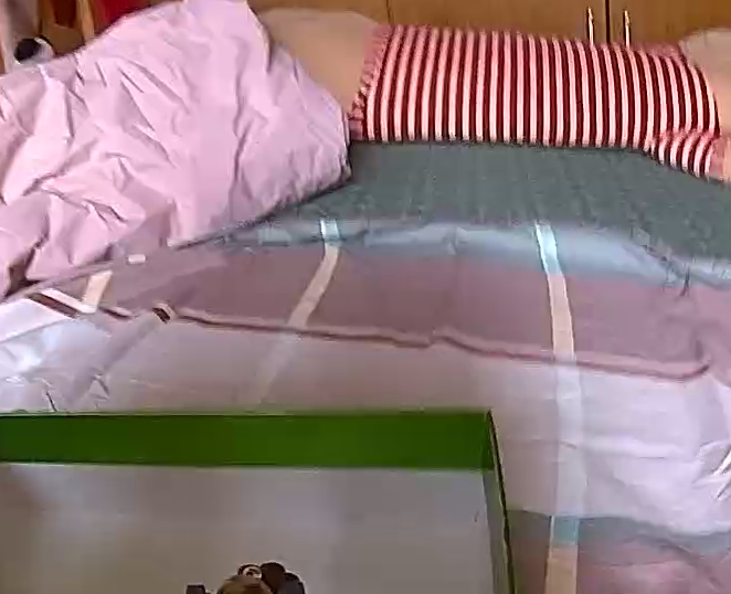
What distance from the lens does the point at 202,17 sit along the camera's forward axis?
76.0 cm

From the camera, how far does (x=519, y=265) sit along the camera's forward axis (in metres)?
0.60

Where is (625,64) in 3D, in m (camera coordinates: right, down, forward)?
(0.388, -0.353, 0.917)

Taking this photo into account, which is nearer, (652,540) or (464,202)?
(652,540)

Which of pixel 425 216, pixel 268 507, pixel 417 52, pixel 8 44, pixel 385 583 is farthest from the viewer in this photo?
pixel 417 52

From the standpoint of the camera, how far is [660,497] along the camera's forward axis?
1.119 ft

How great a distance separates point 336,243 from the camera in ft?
2.15

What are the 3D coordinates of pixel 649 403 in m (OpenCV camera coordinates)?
(0.189, 0.061, 0.418)

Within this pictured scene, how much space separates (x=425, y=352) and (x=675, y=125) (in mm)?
629

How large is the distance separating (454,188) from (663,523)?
542 millimetres

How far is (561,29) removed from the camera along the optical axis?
1098mm

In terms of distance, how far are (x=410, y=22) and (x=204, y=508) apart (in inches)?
40.25

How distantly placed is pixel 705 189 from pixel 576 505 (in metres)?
0.63

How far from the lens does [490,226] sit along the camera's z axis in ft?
2.14

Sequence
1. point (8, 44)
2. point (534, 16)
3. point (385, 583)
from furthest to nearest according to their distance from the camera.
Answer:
point (534, 16) > point (8, 44) > point (385, 583)

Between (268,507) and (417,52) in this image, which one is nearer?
(268,507)

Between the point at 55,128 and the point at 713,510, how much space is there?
67.5 cm

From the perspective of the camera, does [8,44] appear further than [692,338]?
Yes

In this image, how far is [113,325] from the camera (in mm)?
537

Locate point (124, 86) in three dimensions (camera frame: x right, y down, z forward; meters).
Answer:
(-0.251, -0.240, 0.691)

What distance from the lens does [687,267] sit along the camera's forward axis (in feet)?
1.86

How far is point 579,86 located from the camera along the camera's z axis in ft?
3.03

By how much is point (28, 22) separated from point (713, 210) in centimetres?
94.2
